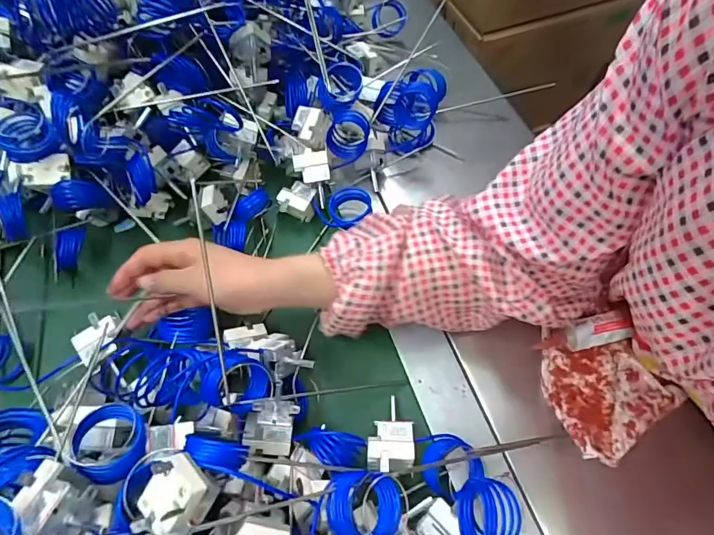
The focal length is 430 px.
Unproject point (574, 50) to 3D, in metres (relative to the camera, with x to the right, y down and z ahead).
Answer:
(0.564, -0.564, 1.119)

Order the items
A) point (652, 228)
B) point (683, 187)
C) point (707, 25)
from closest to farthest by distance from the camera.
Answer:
point (707, 25), point (683, 187), point (652, 228)

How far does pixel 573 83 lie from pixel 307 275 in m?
1.197

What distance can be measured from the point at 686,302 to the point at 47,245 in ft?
1.666

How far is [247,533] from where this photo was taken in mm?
243

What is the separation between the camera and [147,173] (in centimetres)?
40.8

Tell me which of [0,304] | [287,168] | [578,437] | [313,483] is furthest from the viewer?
[287,168]

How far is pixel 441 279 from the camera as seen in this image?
1.147 ft

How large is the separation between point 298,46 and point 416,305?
0.319 metres

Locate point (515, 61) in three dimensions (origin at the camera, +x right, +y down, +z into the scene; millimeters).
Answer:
(405, -527, 1103)

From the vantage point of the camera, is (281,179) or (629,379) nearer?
(629,379)

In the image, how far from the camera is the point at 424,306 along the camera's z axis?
357 millimetres

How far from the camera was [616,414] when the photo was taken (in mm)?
350

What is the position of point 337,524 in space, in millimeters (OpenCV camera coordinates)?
(-12, 166, 279)

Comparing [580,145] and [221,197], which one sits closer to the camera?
[580,145]

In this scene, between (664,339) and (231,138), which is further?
(231,138)

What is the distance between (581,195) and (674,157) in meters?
0.053

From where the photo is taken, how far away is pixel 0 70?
39.5 centimetres

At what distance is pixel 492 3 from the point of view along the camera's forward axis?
0.998 meters

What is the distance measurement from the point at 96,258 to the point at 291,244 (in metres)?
0.195

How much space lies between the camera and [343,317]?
0.343 metres

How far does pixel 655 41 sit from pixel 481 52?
0.951 meters

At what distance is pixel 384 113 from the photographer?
0.488m
